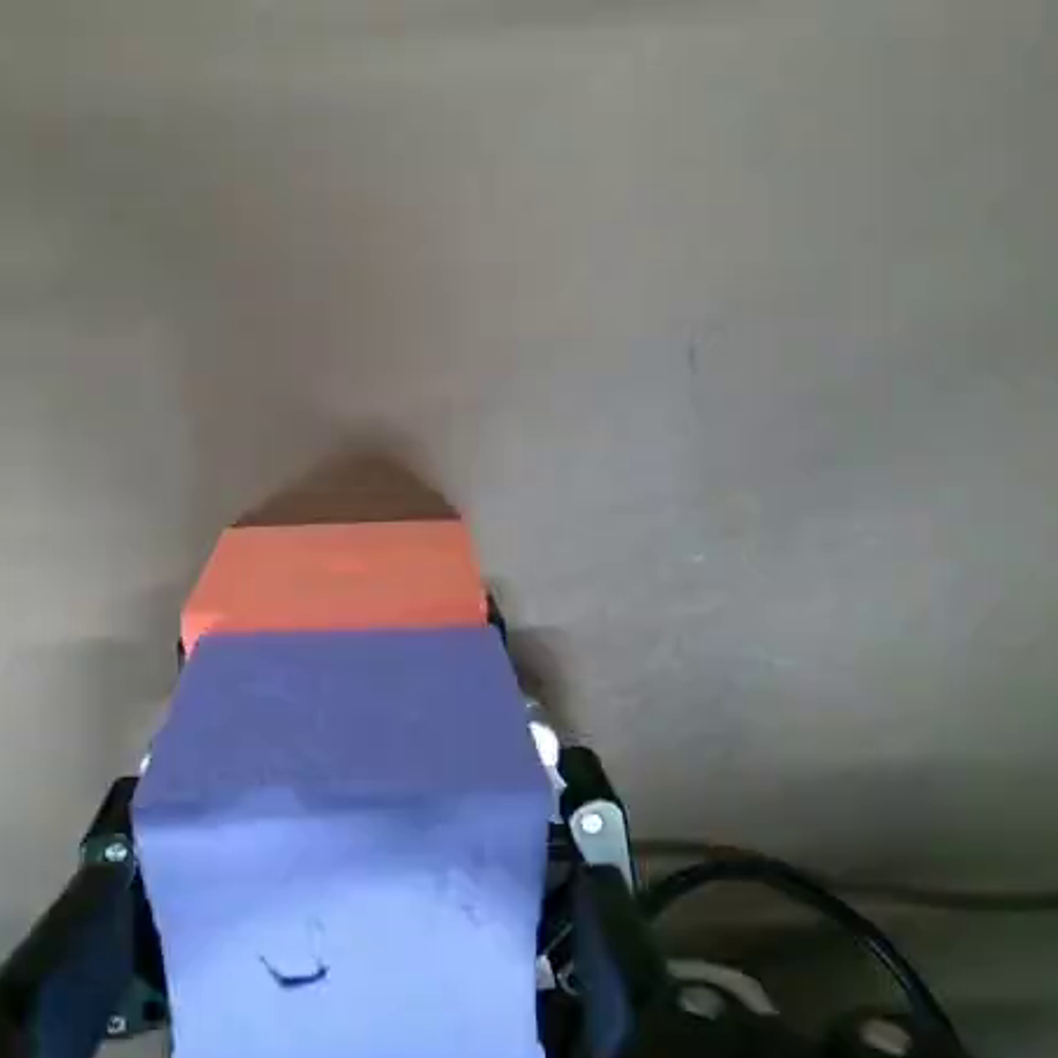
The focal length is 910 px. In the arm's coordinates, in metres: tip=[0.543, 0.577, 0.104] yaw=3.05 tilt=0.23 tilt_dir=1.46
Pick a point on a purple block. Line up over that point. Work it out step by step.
Purple block: pixel (340, 801)
Where the gripper would land: (358, 883)
Offset right in the image ≈ 0.000 m
Offset up in the image ≈ 0.033 m
Image right, in the arm's axes = (cos(yaw), sin(yaw)) = (cos(3.05), sin(3.05)) = (-0.996, 0.091)
Image up, in the arm's axes = (-sin(yaw), cos(yaw)) = (-0.091, -0.996)
Move = offset right × image right + offset up × image up = 0.000 × (-0.996, 0.091) + 0.033 × (-0.091, -0.996) = (-0.003, -0.033) m
Goal = tip + move = (0.543, 0.577) + (-0.003, -0.033) = (0.540, 0.544) m
Length of the move = √((-0.003)² + (-0.033)²) = 0.033 m
Lined up already (within 0.02 m)? 0.033 ≥ 0.02, so no
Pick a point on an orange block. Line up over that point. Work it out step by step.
Orange block: pixel (319, 574)
Where the gripper would land: (358, 883)
Offset right in the image ≈ -0.011 m
Offset up in the image ≈ 0.034 m
Image right, in the arm's axes = (cos(yaw), sin(yaw)) = (cos(3.05), sin(3.05)) = (-0.996, 0.091)
Image up, in the arm's axes = (-sin(yaw), cos(yaw)) = (-0.091, -0.996)
Move = offset right × image right + offset up × image up = -0.011 × (-0.996, 0.091) + 0.034 × (-0.091, -0.996) = (0.008, -0.035) m
Goal = tip + move = (0.543, 0.577) + (0.008, -0.035) = (0.551, 0.542) m
Length of the move = √(0.008² + (-0.035)²) = 0.036 m
Lined up already (within 0.02 m)? 0.036 ≥ 0.02, so no
